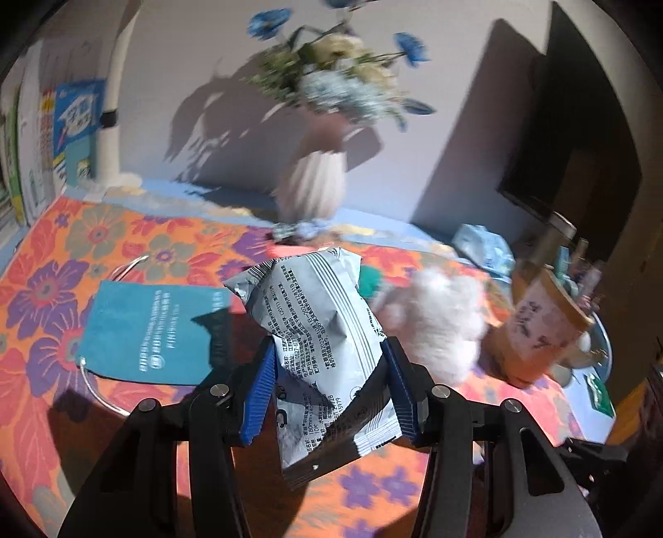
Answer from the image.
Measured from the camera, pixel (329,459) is 9.6 centimetres away.
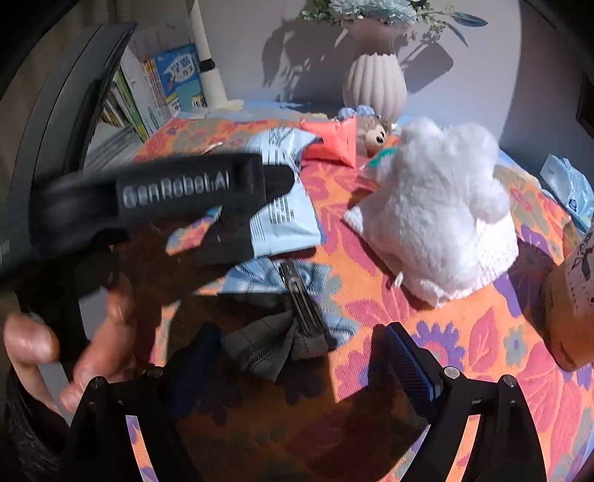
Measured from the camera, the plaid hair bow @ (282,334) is 11.6 centimetres away.
